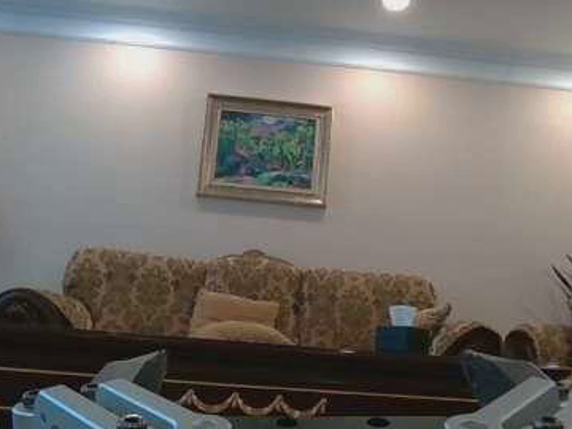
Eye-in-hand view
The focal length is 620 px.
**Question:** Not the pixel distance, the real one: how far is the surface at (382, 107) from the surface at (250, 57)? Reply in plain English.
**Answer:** Best guess: 0.90 meters.

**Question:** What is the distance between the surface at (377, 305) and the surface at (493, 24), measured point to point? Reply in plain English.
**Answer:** That's roughly 1.91 meters.

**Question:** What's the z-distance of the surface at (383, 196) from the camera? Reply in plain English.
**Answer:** That's 3.87 meters.

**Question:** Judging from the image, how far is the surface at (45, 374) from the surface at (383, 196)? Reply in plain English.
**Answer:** I get 2.72 meters.

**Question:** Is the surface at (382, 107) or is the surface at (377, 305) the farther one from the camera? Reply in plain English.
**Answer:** The more distant is the surface at (382, 107).

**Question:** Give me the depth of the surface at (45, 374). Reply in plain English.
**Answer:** About 1.47 meters.

